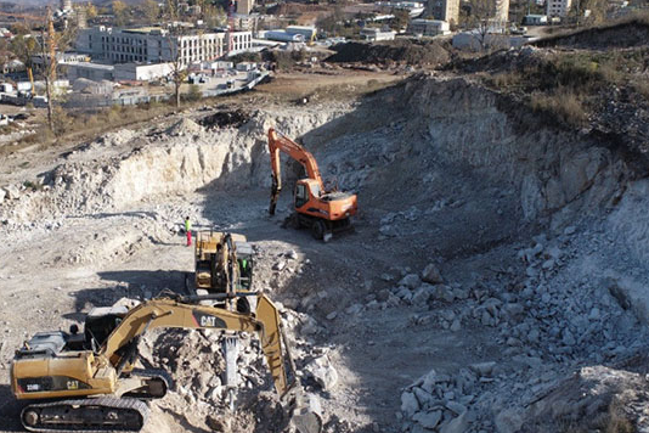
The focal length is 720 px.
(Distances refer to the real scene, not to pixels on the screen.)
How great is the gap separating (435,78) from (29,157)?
15.8 m

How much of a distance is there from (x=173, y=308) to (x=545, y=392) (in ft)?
20.3

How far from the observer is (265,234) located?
2115cm

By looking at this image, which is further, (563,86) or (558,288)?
(563,86)

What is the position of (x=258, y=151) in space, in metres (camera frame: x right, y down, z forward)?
(-2.46, -2.39, 26.66)

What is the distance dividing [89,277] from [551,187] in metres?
12.5

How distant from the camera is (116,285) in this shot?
697 inches

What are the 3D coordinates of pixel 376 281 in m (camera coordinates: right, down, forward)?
(1.29, 1.65, 18.39)

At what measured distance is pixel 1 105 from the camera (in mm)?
60438

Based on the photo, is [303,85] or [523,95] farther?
[303,85]

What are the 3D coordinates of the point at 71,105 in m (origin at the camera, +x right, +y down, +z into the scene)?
(-20.53, -9.03, 57.47)

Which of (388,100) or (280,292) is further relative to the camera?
(388,100)

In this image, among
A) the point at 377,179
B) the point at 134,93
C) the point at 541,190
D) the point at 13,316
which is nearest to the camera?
the point at 13,316

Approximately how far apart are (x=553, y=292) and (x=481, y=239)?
12.2 feet

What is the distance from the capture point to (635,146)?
18569 mm

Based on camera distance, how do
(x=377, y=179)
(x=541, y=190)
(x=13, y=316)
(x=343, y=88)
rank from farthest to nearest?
(x=343, y=88)
(x=377, y=179)
(x=541, y=190)
(x=13, y=316)

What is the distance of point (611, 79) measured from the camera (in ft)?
71.9

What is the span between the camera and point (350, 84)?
33980 mm

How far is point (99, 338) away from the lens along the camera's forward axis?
40.0ft

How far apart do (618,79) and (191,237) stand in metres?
13.1

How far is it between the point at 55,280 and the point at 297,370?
24.2 feet

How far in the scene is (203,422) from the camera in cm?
1238

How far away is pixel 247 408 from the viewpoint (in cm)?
1289
